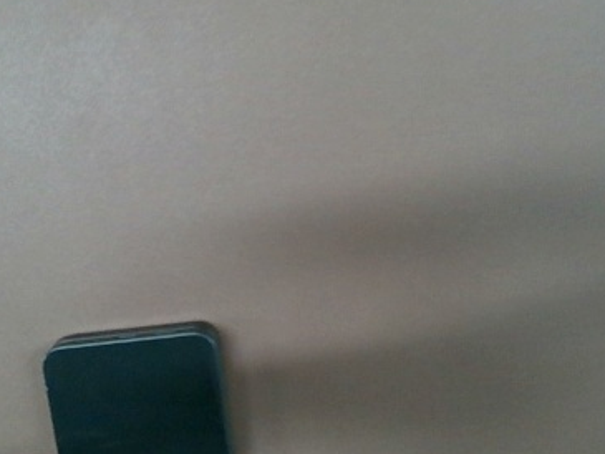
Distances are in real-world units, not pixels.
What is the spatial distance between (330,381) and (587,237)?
11.9cm

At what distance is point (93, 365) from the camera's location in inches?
9.69

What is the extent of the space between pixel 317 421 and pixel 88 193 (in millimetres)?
136

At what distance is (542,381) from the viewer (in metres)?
0.28

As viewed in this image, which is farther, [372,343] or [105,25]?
[372,343]

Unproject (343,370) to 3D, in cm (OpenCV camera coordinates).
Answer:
(1.7, 6.0, 27.1)

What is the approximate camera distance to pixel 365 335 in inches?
10.65

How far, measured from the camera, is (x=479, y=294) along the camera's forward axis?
0.27 metres

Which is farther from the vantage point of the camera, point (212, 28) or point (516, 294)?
point (516, 294)

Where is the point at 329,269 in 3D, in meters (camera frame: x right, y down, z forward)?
(0.010, 0.017, 0.266)

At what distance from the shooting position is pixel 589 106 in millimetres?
267

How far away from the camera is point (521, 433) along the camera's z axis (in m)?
0.28

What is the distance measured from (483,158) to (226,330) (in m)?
0.12

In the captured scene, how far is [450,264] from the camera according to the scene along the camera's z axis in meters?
0.27

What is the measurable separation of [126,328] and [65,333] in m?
0.03

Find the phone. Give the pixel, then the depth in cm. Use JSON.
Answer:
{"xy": [141, 428], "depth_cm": 25.2}

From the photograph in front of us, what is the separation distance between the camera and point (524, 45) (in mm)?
261
